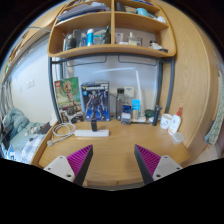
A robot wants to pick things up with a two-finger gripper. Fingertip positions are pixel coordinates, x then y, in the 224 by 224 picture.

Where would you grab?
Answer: [[88, 125], [99, 124]]

